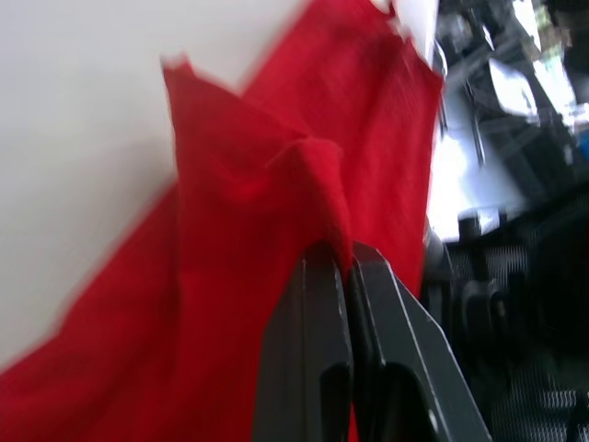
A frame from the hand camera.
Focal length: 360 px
What depth would a depth sensor at the camera report for the spot at (283, 44)? Use millimeters.
221 mm

What depth would a depth sensor at the camera report for the spot at (312, 179)? Use millimeters.
81 mm

What depth would a depth sensor at the camera report for the spot at (400, 151)? Use millimeters.
231 mm

